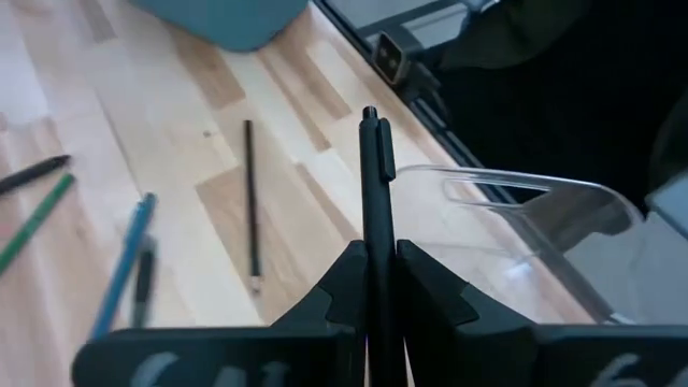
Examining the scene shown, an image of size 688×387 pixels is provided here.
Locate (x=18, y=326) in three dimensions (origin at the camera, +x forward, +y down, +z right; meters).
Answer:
(0.259, 0.097, -0.246)

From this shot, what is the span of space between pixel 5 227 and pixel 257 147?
0.719ft

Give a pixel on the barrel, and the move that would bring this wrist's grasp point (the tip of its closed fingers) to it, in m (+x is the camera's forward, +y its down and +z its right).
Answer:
[378, 253], offset (-0.007, -0.002, -0.001)

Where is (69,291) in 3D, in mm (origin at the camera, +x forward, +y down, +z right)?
(272, 75, -220)

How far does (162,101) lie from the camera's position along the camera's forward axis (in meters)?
0.36

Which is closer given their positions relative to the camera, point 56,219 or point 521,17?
point 56,219

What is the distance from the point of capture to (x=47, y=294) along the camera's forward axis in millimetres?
270

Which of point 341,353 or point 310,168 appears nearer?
point 341,353

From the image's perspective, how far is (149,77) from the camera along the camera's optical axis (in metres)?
0.37

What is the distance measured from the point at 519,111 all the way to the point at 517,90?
38 mm

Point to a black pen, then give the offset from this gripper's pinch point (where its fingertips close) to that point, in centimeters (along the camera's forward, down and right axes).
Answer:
[375,184], offset (0.9, -2.3, -0.1)

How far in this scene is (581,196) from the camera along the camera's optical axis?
234 mm

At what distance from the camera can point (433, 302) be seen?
0.07m

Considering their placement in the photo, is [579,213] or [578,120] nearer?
[579,213]

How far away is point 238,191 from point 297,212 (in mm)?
59

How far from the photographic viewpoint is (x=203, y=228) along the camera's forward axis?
305 millimetres

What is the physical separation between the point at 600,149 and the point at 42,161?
798 millimetres

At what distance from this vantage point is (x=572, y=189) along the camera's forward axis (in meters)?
0.23

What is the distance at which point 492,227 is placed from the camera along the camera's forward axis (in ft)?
1.08
